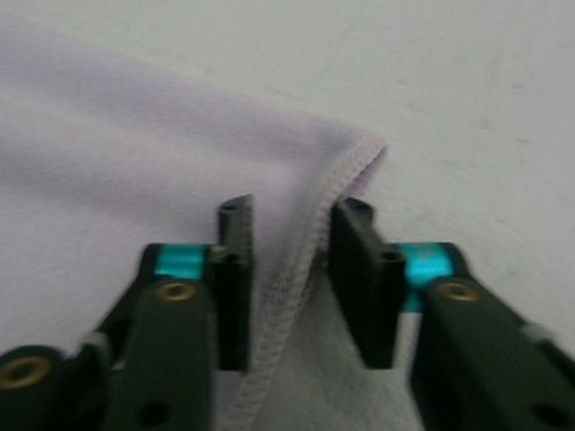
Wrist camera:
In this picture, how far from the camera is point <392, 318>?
74 millimetres
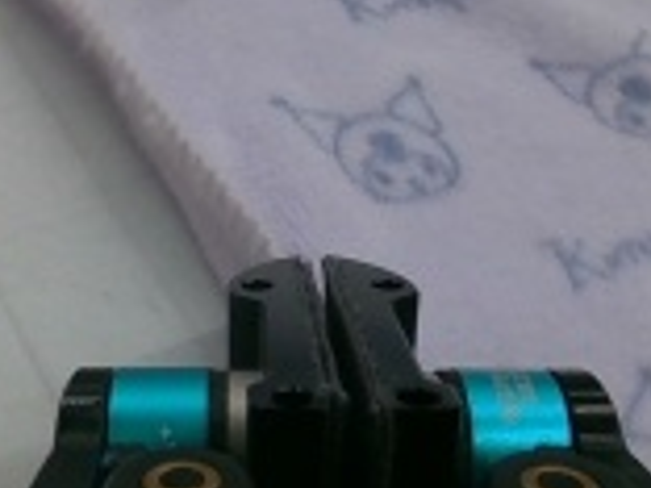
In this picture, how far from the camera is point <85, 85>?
138 millimetres
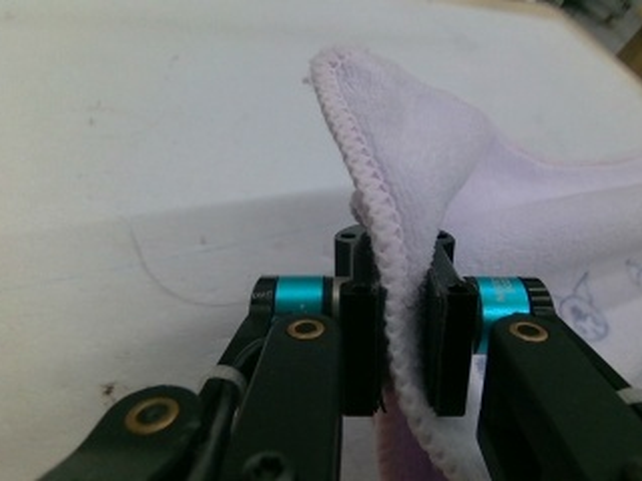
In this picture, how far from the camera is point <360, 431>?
140 millimetres
